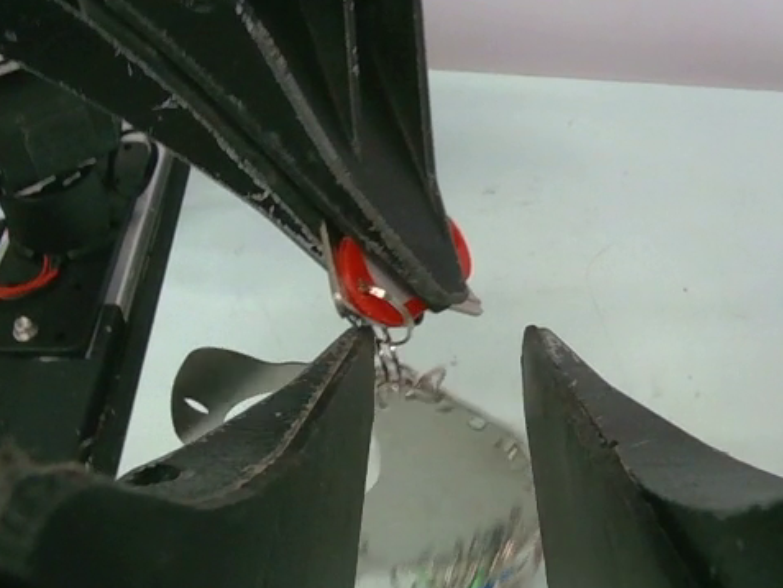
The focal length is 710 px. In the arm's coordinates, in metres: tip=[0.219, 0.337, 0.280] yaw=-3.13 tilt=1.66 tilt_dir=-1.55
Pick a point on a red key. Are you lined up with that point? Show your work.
Red key: at (373, 283)
Where the gripper would land if lowered vertically: below the picture
Gap right in the picture: about -0.016 m
Gap up in the picture: about 0.003 m
Picture right, in the arm's axes = (cos(yaw), sin(yaw)) = (cos(-3.13), sin(-3.13)) = (-1.000, -0.012)
Picture up, in the arm's axes = (-sin(yaw), cos(yaw)) = (0.012, -1.000)
Move = gap right * picture right + gap up * picture up = -0.016 * (-1.000, -0.012) + 0.003 * (0.012, -1.000) = (0.016, -0.003) m
New position = tip + move = (0.219, 0.337) + (0.016, -0.003) = (0.235, 0.334) m
Distance to move = sqrt(0.016^2 + (-0.003)^2) = 0.016 m
Lined up (within 0.02 m)? 0.016 < 0.02, so yes
